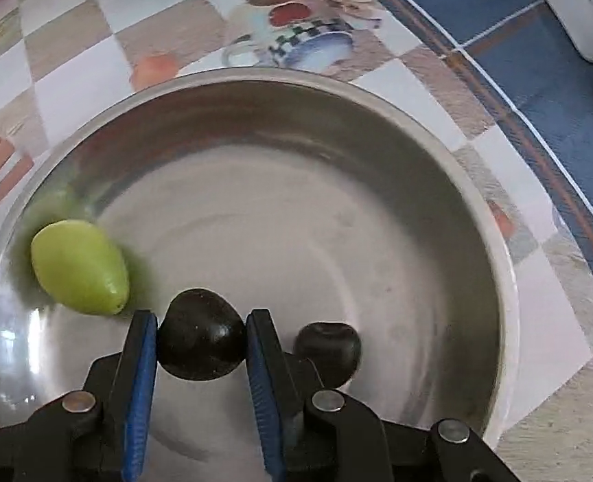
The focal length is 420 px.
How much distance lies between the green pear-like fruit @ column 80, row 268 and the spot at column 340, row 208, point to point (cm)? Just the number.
11.4
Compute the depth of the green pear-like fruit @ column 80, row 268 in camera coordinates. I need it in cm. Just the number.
15.6
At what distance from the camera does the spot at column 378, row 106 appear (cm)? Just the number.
16.6
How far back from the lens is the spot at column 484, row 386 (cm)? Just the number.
13.9
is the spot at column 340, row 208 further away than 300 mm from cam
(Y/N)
N
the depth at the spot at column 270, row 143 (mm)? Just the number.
193
